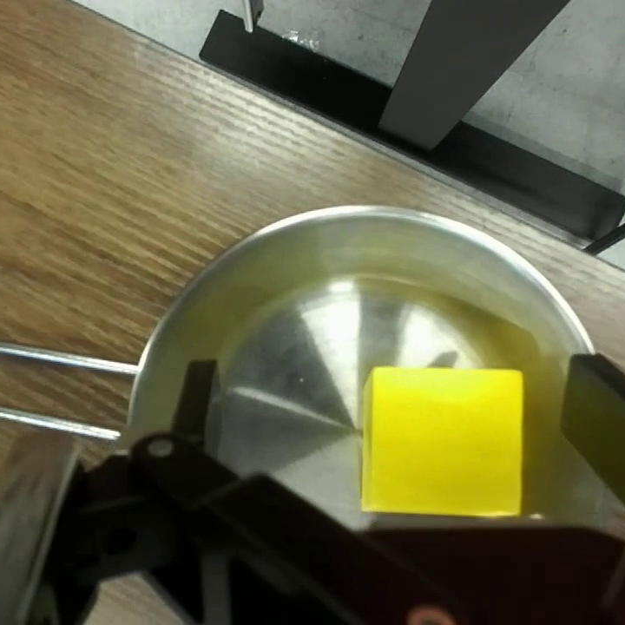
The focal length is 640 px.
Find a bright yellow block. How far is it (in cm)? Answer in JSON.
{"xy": [441, 413], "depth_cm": 17.1}
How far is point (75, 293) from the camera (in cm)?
20.7
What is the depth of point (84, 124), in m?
0.205
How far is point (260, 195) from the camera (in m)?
0.203
